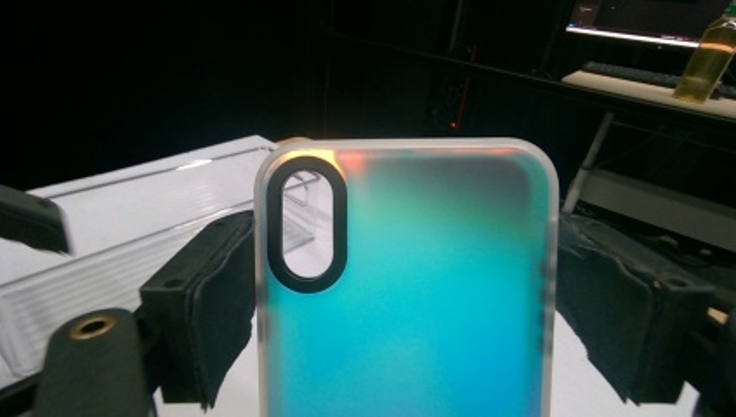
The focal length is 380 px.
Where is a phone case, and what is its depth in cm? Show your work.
Location: (407, 334)
Opposite edges: (257, 277), (552, 277)
Apparent size = 552 - 257 = 295 px
Physical size ≈ 6.5 cm
Distance = focal length · physical size / apparent size = 380 · 6.5 / 295 = 8.4 cm
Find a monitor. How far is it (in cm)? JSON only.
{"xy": [660, 21], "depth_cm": 122.5}
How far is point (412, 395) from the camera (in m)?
0.09
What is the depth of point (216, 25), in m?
1.02
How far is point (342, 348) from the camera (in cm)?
8.5
